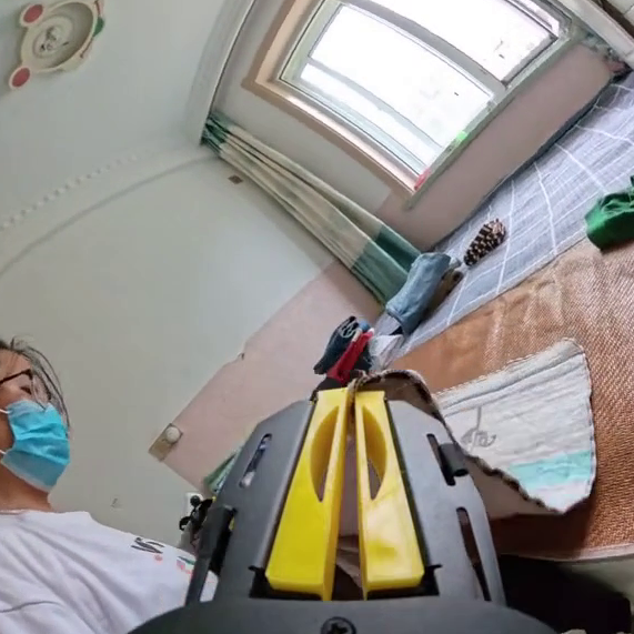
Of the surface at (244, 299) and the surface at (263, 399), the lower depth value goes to the surface at (263, 399).
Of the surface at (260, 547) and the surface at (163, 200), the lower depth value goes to the surface at (260, 547).
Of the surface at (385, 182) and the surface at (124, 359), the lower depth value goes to the surface at (124, 359).
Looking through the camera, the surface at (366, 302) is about 2.62 m away.
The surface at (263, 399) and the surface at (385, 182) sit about 1.81 m from each other.
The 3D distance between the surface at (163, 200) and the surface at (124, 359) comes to 1.33 m.
